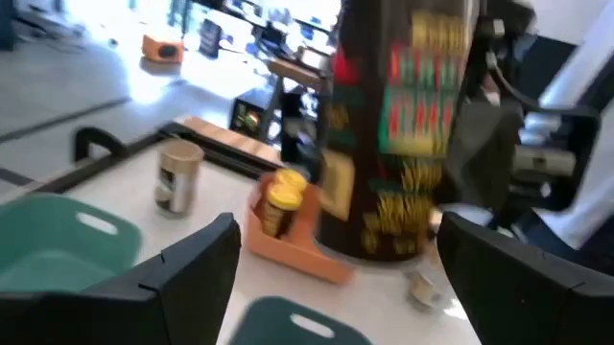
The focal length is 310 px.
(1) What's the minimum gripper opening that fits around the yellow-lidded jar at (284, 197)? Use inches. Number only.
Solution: 1.8
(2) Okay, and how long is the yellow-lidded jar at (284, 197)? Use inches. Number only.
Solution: 3.1
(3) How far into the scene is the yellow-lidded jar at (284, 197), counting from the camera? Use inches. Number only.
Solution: 17.5
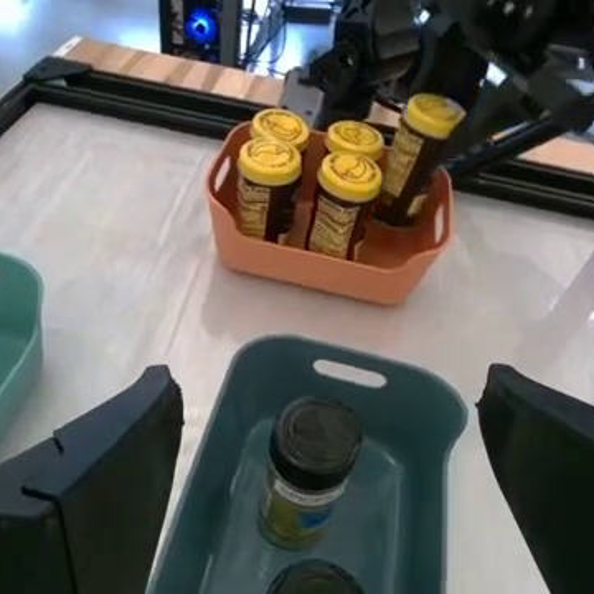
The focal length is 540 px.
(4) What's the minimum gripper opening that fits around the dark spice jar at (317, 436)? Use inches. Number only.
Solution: 1.6
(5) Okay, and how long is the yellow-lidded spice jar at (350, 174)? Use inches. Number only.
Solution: 3.3
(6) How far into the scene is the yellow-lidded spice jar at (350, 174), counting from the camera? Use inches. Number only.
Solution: 16.2
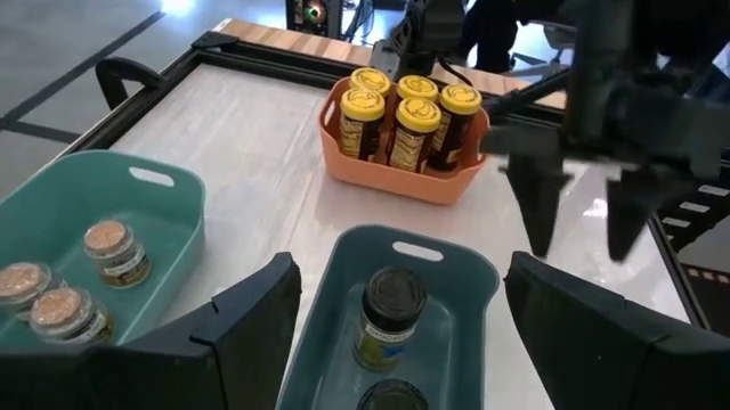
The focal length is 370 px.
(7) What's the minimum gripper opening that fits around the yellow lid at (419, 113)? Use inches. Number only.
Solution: 1.9
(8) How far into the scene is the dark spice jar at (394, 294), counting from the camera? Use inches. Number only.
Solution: 10.1
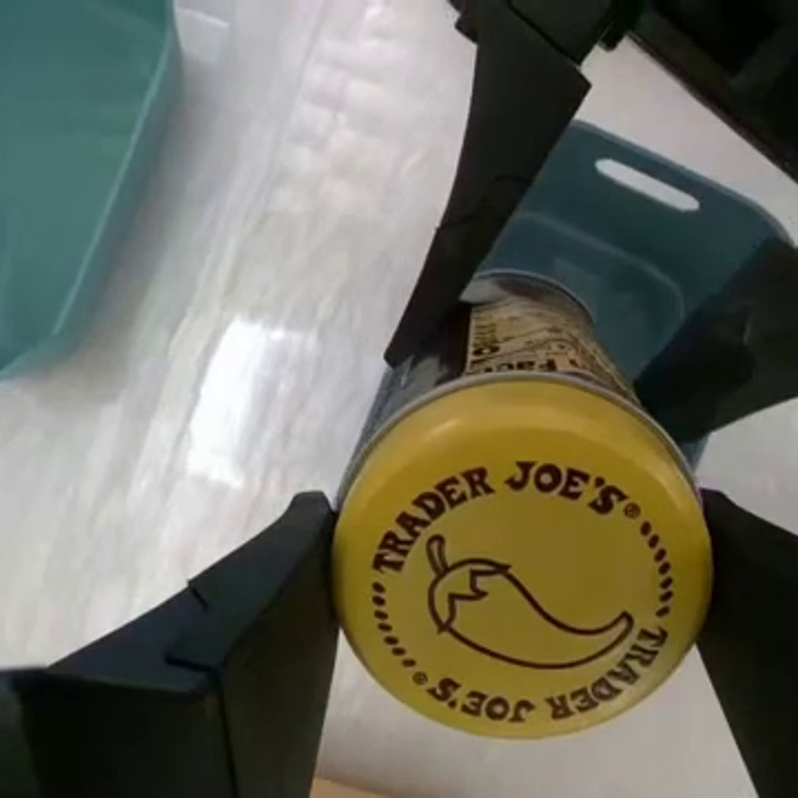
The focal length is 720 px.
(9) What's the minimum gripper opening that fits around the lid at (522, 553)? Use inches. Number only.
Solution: 1.8
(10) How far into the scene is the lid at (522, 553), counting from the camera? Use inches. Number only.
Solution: 3.4
